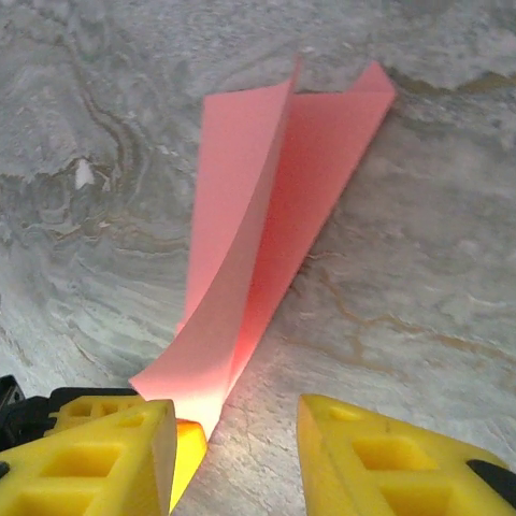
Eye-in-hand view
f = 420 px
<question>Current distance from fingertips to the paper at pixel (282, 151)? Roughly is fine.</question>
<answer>4 in</answer>
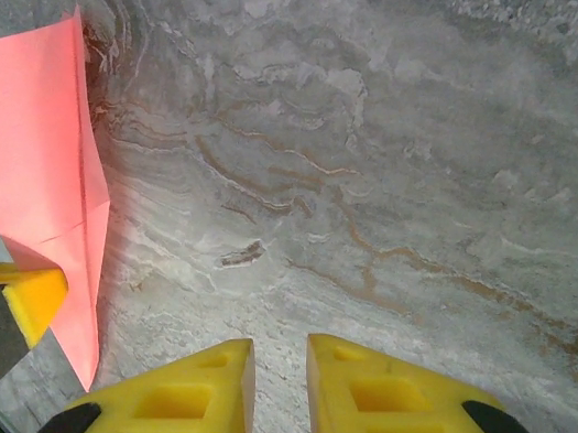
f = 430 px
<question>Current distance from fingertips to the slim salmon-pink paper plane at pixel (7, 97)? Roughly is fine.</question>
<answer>7 in</answer>
